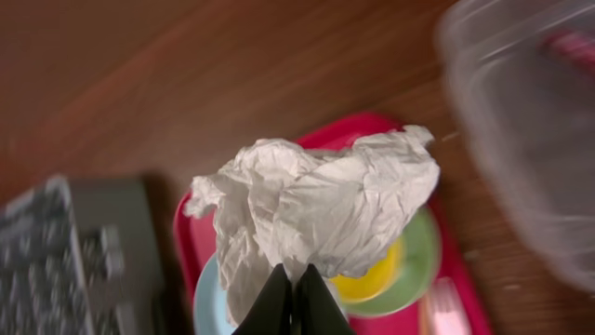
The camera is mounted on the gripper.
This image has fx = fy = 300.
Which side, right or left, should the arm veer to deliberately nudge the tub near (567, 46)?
right
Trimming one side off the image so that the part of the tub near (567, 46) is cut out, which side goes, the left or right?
right
